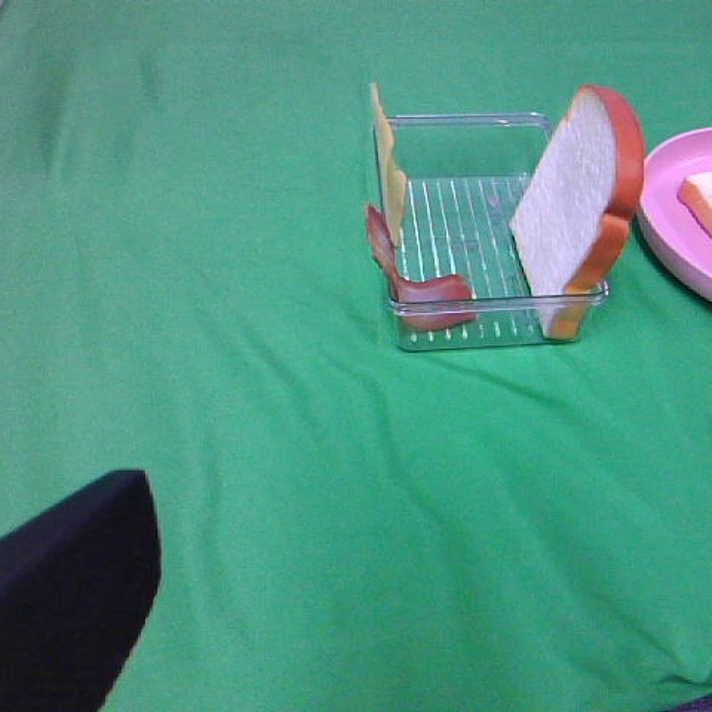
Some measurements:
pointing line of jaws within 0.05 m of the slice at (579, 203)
no
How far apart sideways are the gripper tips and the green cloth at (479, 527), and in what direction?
right by 0.02 m
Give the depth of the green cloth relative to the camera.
roughly 0.39 m
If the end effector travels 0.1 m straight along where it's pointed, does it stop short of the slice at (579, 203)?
yes
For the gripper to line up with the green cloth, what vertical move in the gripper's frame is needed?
down by 0.17 m
